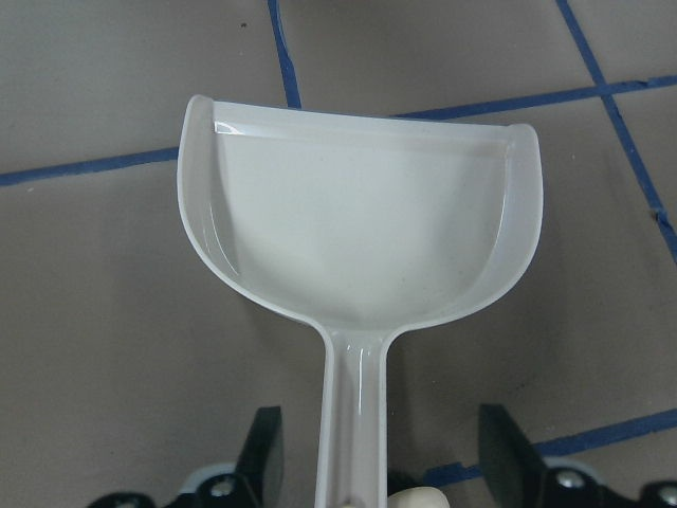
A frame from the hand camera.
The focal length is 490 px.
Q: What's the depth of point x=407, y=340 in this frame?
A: About 30.9 cm
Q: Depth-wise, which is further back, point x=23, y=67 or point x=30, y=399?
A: Point x=23, y=67
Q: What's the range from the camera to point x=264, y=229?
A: About 32.2 cm
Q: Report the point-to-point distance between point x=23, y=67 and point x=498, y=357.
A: About 39.7 cm
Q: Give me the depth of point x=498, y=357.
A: About 30.8 cm
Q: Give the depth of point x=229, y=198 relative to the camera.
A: About 32.4 cm
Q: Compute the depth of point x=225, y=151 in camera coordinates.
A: About 33.0 cm
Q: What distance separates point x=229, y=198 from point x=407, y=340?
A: About 14.8 cm
